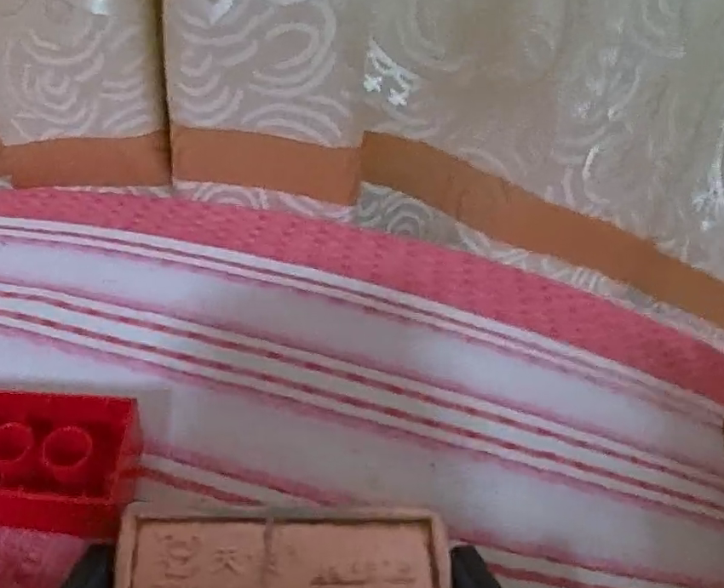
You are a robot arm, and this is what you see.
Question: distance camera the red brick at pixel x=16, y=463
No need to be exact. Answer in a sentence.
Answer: It's 10 centimeters away.

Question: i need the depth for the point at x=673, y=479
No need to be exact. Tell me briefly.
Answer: Maybe 17 centimeters.

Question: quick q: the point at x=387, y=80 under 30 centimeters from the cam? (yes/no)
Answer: yes

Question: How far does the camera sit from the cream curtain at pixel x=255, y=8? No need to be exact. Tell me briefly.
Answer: Maybe 18 centimeters.

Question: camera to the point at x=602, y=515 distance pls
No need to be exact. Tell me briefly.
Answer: Somewhere near 15 centimeters.

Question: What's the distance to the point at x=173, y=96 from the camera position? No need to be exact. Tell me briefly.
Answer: Looks like 21 centimeters.

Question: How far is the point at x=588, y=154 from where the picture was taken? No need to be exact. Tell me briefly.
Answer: Maybe 22 centimeters.

